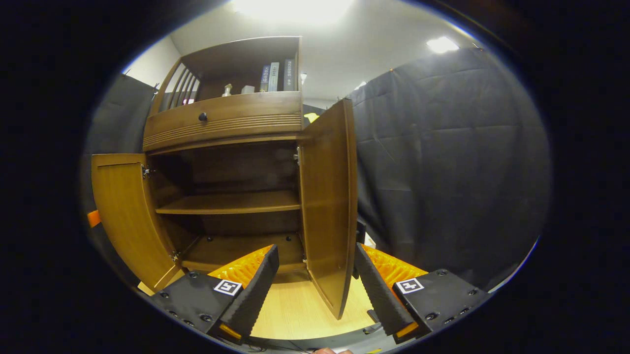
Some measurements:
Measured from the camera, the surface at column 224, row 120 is 349 mm away.
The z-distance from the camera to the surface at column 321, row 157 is 250 mm.
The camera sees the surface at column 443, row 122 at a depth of 566 mm.
